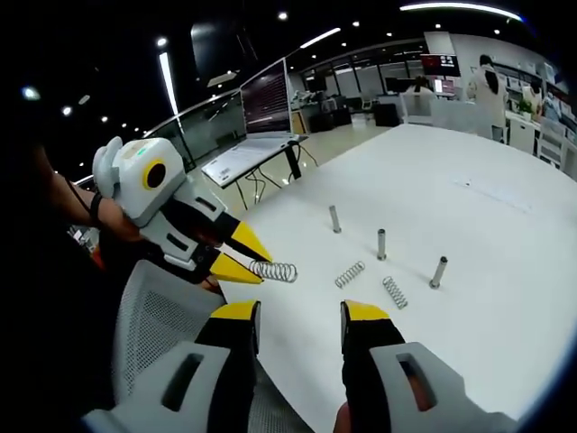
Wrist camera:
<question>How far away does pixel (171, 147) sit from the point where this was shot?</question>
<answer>13.4 cm.</answer>
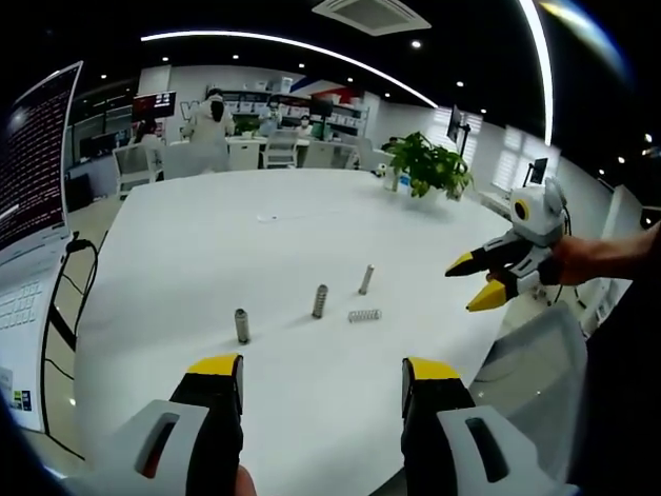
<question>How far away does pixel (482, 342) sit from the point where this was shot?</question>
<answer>31.4 cm.</answer>
